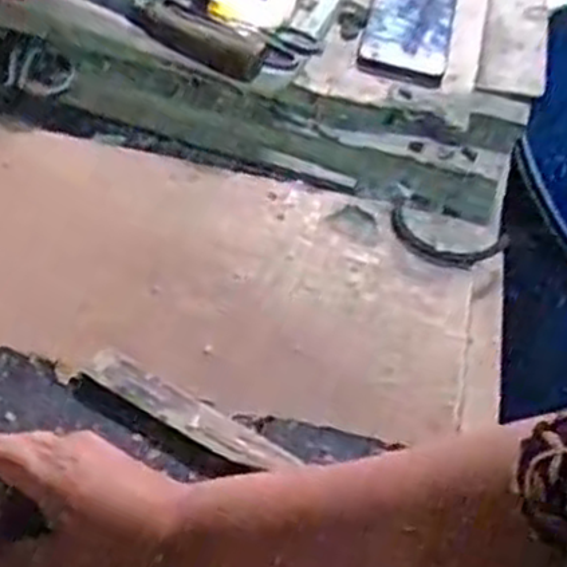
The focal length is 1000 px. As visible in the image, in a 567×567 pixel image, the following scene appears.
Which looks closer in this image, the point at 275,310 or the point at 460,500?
the point at 460,500

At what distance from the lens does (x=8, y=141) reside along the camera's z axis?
2.459 feet

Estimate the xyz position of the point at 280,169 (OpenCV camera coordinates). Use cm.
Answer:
(-0.2, -9.2, 81.6)

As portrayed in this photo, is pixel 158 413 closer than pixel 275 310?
Yes

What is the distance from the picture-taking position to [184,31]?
811 millimetres

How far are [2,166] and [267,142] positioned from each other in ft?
0.699

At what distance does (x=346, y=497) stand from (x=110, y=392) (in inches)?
7.30

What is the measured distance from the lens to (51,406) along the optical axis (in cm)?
58.1

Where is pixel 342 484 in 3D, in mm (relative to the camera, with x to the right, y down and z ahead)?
(27, 94, 466)

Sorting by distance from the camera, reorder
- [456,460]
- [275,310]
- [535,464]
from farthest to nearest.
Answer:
[275,310] > [456,460] > [535,464]

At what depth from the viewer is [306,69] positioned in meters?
0.825

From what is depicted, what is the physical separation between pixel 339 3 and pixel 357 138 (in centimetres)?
15.6

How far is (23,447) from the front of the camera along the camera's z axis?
0.498 meters

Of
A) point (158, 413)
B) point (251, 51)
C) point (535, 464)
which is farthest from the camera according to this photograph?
point (251, 51)

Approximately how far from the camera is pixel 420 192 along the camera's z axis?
790 mm

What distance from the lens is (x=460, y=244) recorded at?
2.455 feet

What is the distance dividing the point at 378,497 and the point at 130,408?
7.29 inches

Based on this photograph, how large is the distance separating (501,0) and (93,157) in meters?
0.466

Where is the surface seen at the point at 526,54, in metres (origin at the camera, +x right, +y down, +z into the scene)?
(0.221, -0.209, 0.925)

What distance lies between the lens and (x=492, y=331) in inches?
27.95

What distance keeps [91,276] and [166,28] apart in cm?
26.0

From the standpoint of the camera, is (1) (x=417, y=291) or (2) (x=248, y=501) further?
(1) (x=417, y=291)

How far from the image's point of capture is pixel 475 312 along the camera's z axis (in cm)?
71.3
